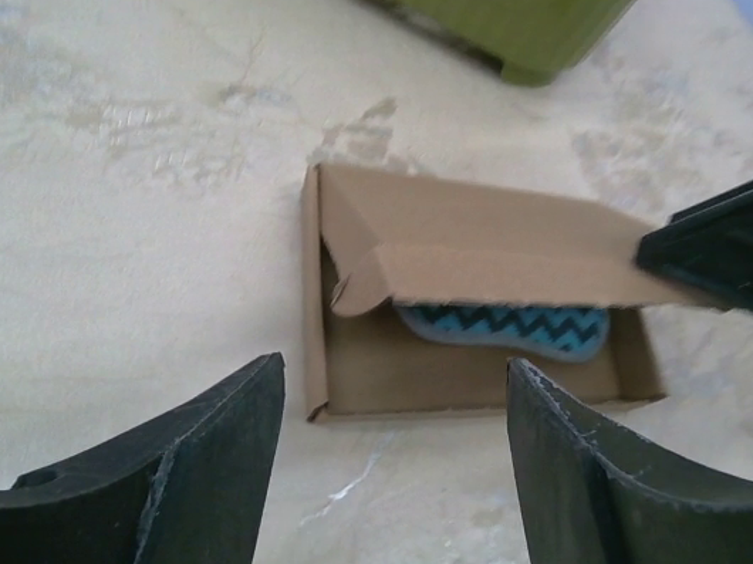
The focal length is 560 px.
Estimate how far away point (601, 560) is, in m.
0.073
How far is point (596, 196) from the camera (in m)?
0.418
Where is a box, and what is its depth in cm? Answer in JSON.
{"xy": [391, 237], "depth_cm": 20.1}
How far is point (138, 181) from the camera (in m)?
0.291
